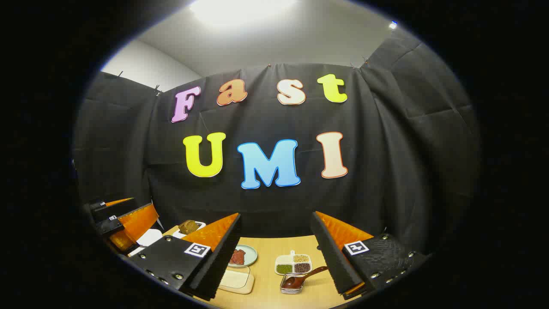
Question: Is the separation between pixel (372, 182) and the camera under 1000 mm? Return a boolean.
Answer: true

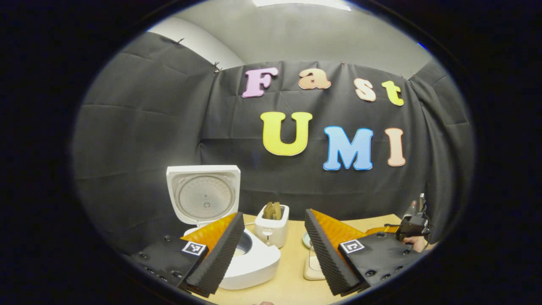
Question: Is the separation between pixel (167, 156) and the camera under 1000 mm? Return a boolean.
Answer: true

